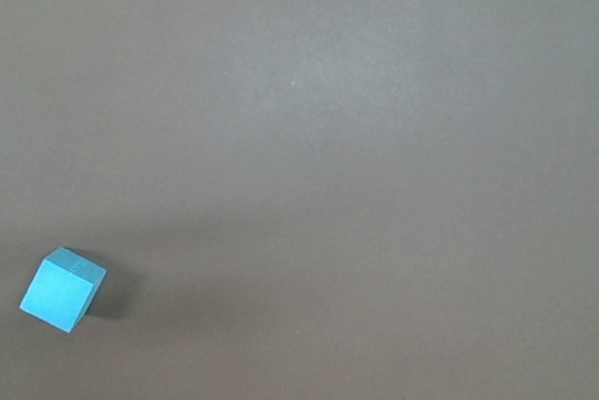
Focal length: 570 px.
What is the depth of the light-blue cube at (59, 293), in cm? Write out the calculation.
Physical span ~ 7.8 cm
Opposite edges: (45, 321), (80, 255)
Apparent span = sqrt((80 - 45)**2 + (321 - 255)**2) = 75 px
Depth = focal length * physical span / apparent span = 570 * 7.8 / 75 = 59.3 cm
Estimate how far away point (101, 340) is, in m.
0.657
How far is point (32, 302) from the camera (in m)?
0.590
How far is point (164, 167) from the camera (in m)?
0.632
